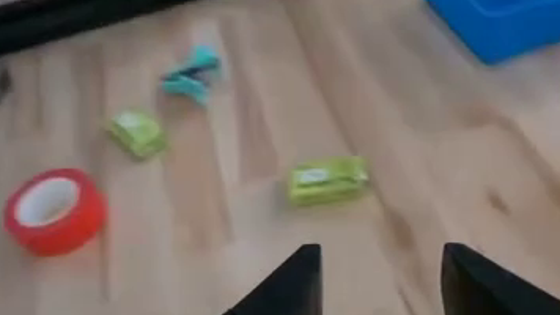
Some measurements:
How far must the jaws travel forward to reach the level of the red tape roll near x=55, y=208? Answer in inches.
9.5
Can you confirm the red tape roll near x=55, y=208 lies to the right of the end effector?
Nope
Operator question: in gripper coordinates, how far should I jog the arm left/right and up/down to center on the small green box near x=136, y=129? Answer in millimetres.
178 to the left, 44 down
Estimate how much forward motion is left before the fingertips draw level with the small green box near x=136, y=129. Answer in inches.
11.8
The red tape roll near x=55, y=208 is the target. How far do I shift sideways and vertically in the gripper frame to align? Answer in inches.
8.7 to the left, 3.5 down
